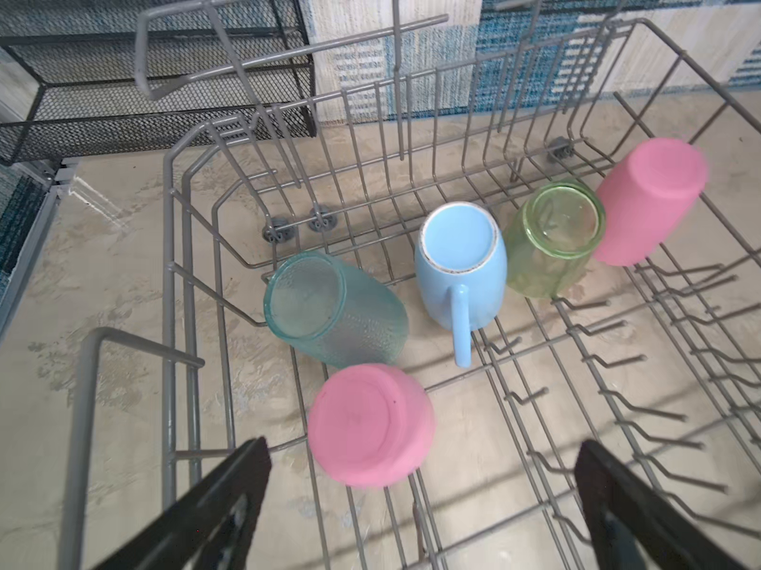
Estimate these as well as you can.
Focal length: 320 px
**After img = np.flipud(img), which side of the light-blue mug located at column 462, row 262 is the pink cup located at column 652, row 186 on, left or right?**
Right

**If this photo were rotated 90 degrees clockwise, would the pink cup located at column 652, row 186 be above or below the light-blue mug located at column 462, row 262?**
Below

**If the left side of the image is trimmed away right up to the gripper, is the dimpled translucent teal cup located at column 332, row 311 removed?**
Yes

